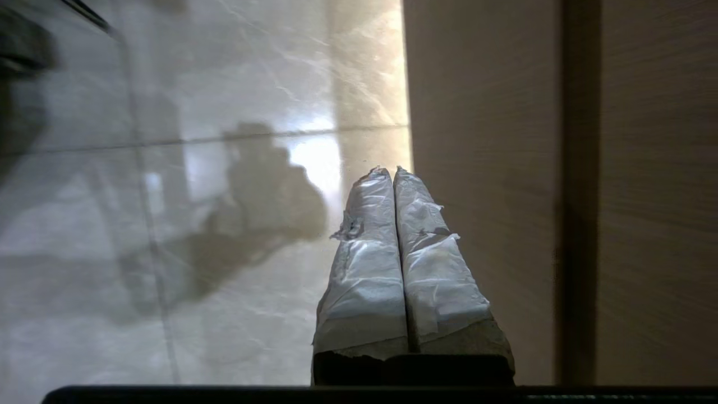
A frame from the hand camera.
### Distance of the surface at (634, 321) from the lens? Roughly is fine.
approx. 18 cm

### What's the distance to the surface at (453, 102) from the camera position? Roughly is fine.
approx. 34 cm

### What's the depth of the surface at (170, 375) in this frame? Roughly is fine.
approx. 66 cm

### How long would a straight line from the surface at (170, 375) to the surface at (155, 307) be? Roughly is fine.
approx. 13 cm

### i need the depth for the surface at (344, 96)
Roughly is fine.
approx. 66 cm

